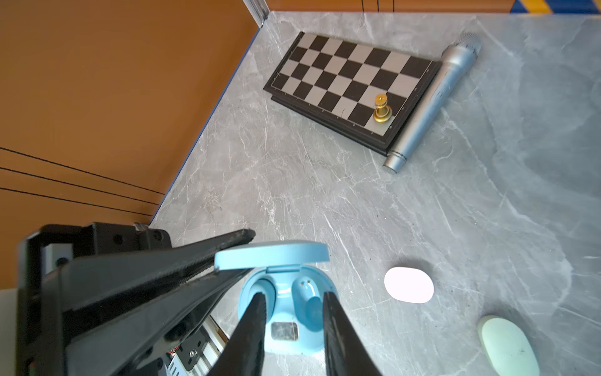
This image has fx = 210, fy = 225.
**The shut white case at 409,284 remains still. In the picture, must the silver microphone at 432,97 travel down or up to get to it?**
down

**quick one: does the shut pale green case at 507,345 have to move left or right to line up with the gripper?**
left

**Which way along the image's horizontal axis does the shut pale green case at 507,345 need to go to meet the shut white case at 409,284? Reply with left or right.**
left

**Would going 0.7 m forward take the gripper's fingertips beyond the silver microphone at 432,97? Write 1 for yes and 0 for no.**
1

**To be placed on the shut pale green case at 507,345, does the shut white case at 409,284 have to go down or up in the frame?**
down

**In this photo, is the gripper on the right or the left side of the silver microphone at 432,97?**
left

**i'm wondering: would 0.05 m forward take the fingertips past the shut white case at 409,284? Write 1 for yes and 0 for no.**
0

